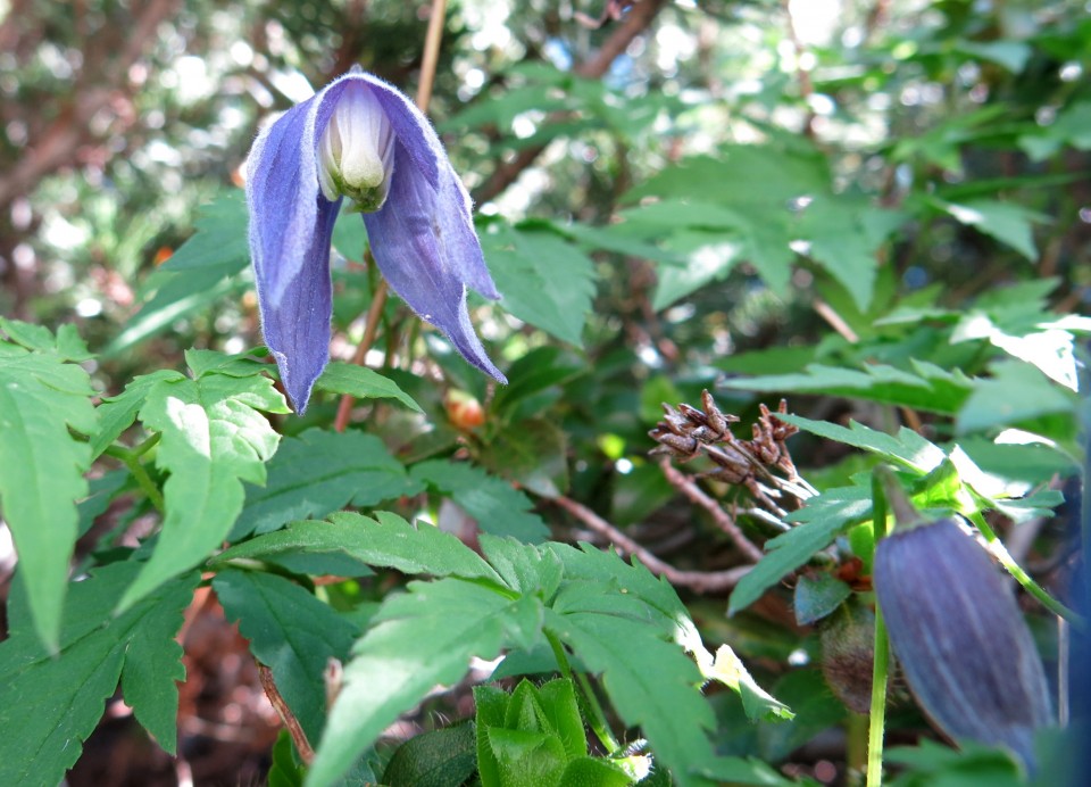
Estimate the actual length of the purple clematis flower @ (390,204). Use meters. Answer in a sentence. -> The longest measurement of the purple clematis flower @ (390,204) is around 0.045 m.
What's the grasp width for the purple clematis flower @ (390,204)? Use meters. Answer in a sentence. -> To grasp the purple clematis flower @ (390,204), the gripper must open about 0.030 m.
The green serrated leaf @ (373,546) or the purple clematis flower @ (390,204), farther from camera? Answer in a sentence. -> From the camera's viewpoint, the farther of the green serrated leaf @ (373,546) and the purple clematis flower @ (390,204) is the purple clematis flower.
Report the longest visible dimension of the green serrated leaf @ (373,546). Use meters. Answer in a sentence. -> End to end, the green serrated leaf @ (373,546) spans about 0.034 m.
I need the width of the white flower center @ (357,150). Use meters. Tell me briefly. -> The white flower center @ (357,150) is approximately 0.010 m in width.
